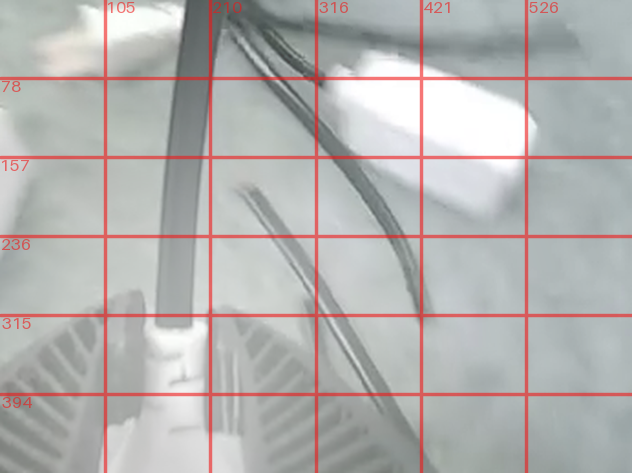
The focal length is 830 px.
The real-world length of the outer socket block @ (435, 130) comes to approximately 6.3 centimetres.
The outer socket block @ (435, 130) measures 3.7 centimetres across.
